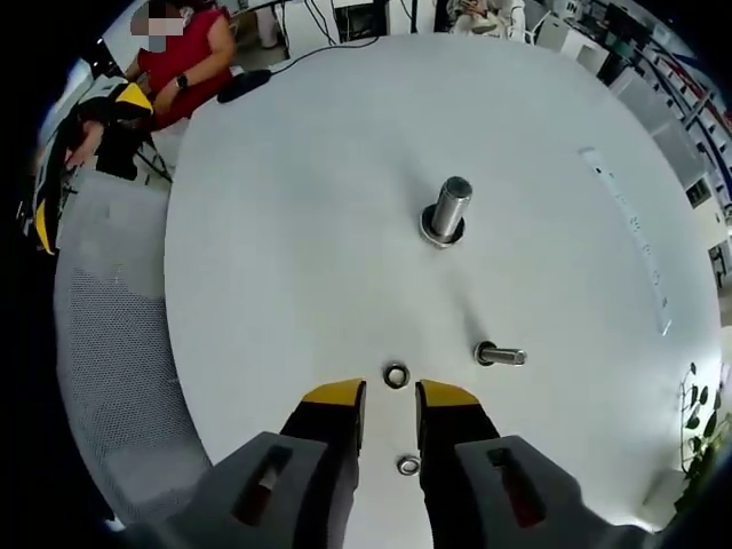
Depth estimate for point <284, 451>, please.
0.053 metres
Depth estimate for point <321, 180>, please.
0.217 metres
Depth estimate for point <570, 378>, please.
0.155 metres
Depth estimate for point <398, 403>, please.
0.163 metres
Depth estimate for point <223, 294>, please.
0.194 metres
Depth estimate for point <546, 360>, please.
0.162 metres
